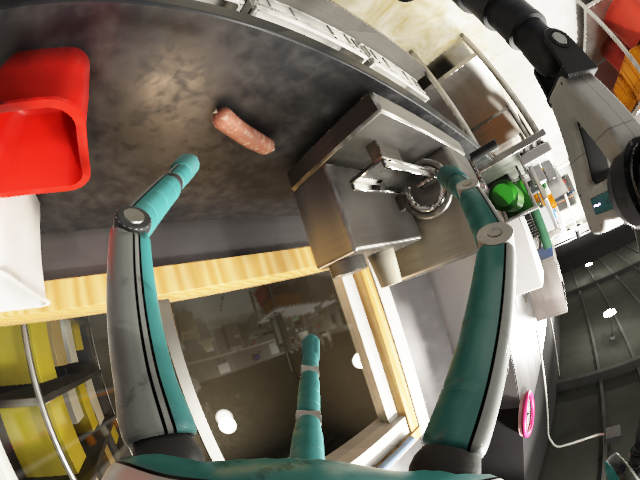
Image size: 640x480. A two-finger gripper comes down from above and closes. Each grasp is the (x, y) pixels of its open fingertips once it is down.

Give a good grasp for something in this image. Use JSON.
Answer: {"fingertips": [[207, 127], [257, 113]]}

